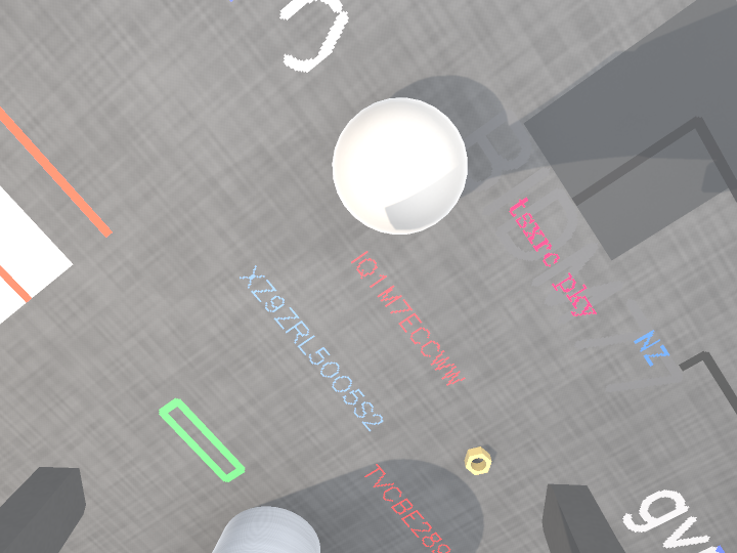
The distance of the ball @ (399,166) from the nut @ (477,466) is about 0.141 metres.
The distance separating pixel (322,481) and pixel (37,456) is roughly 0.127 metres.
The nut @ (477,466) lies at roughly 0.240 metres from the camera.
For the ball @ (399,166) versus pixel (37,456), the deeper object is pixel (37,456).
